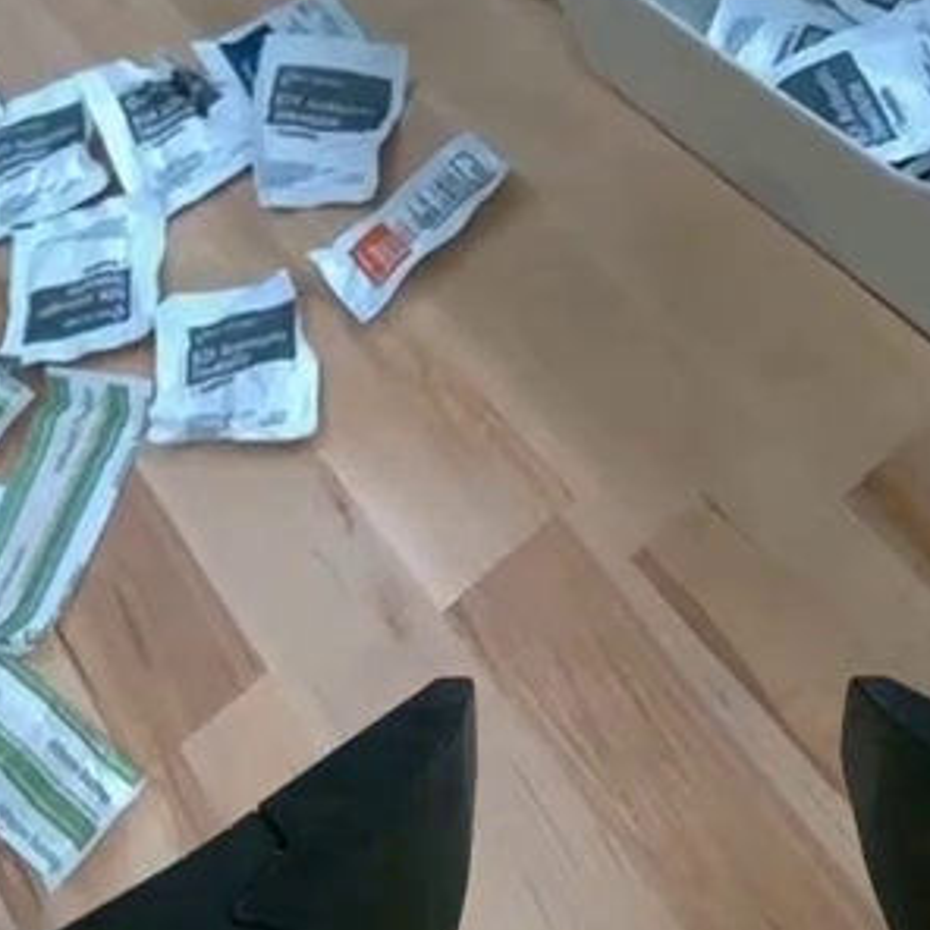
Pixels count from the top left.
Determine the physical width of the white sachet at x=331, y=83. -> 4.4 cm
If you measured straight from the green-striped bandage sachet at x=17, y=576 to the white sachet at x=331, y=83 with a ruler, what would you get? -> 17.5 cm
